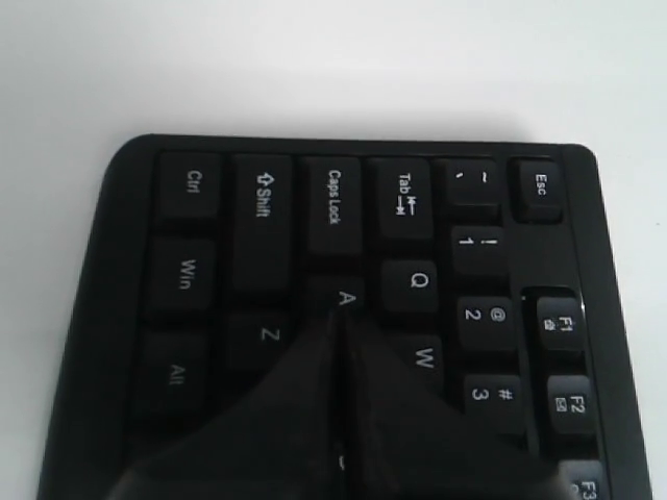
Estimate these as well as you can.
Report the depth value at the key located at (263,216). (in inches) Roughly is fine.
The key located at (263,216) sits about 5 inches away.

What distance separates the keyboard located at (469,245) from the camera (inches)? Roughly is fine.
Estimated at 5 inches.

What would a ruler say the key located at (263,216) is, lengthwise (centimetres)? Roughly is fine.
Around 4 centimetres long.

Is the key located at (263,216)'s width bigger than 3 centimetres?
nope

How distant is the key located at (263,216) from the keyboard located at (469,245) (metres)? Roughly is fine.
Just about 0.05 metres.

